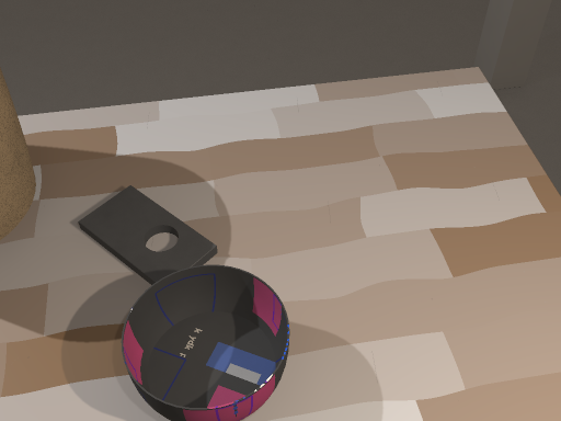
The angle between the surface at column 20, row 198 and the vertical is 5°.
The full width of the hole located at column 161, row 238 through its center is 1.3 inches.
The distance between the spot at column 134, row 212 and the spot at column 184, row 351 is 6.5 inches.
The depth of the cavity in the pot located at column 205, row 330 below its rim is 2.0 inches.
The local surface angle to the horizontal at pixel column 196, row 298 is 73°.
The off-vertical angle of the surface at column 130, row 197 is 90°.
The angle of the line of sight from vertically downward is 43°.
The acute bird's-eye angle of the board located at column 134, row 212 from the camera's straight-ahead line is 49°.
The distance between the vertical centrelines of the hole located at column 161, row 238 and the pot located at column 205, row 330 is 5.6 inches.
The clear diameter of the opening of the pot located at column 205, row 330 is 4.9 inches.
